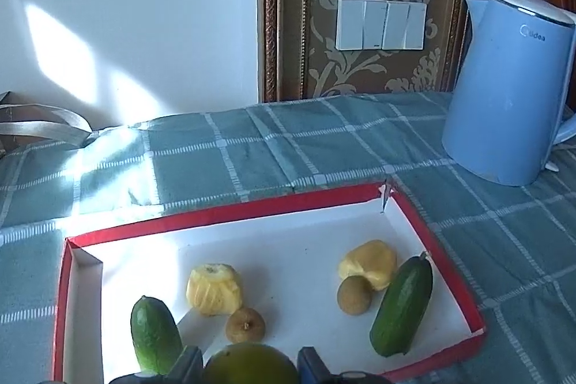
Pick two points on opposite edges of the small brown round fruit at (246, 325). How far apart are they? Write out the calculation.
Real size ≈ 2.8 cm
Opposite edges: (226, 325), (264, 325)
Apparent size = 264 - 226 = 38 px
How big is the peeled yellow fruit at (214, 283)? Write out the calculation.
Real size ≈ 4.1 cm
Opposite edges: (214, 263), (214, 315)
Apparent size = 315 - 263 = 52 px
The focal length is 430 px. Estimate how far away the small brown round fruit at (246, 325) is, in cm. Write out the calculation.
Distance = focal length · real size / apparent size = 430 · 2.8 / 38 = 31.7 cm
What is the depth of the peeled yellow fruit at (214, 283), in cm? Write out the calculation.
Distance = focal length · real size / apparent size = 430 · 4.1 / 52 = 33.9 cm
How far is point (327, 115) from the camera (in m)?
0.579
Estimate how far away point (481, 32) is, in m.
0.406
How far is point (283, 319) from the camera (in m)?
0.335
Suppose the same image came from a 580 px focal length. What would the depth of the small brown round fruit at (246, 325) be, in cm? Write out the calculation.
Distance = focal length · real size / apparent size = 580 · 2.8 / 38 = 42.7 cm
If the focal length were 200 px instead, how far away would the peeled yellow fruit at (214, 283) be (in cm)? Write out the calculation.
Distance = focal length · real size / apparent size = 200 · 4.1 / 52 = 15.8 cm
